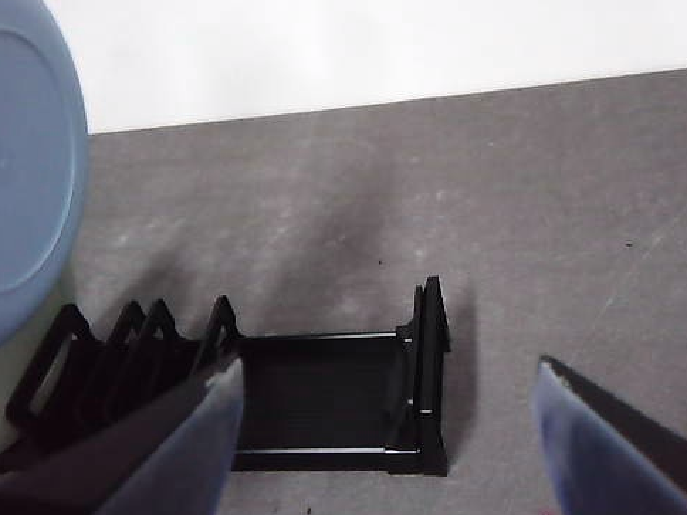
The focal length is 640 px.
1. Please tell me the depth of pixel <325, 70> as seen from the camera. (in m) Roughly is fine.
About 0.81 meters.
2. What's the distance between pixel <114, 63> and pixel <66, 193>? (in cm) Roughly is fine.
About 54 centimeters.
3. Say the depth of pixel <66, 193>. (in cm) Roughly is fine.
About 36 centimeters.
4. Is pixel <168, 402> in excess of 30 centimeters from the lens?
No.
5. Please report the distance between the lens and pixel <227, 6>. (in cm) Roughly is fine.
About 77 centimeters.
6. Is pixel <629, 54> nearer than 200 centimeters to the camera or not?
Yes.
